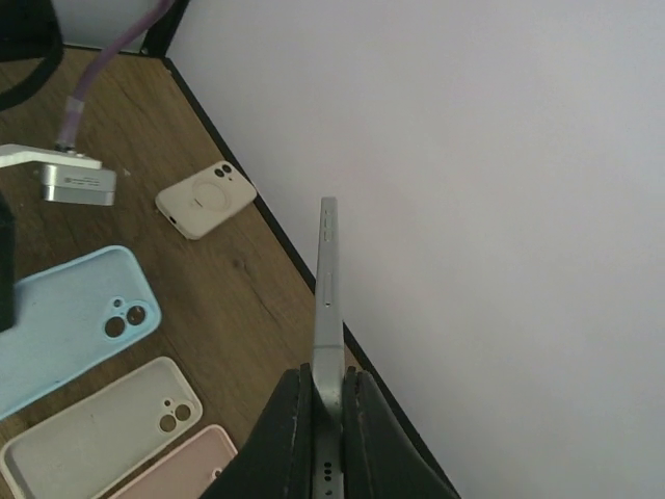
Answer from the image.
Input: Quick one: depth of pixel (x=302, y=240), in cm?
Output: 64.3
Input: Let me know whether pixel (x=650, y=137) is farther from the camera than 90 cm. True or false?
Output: false
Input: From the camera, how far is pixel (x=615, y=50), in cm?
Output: 36.2
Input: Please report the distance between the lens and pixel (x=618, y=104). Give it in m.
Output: 0.371
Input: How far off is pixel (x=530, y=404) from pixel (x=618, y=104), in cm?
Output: 35.3
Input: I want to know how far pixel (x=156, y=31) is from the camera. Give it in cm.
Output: 67.8
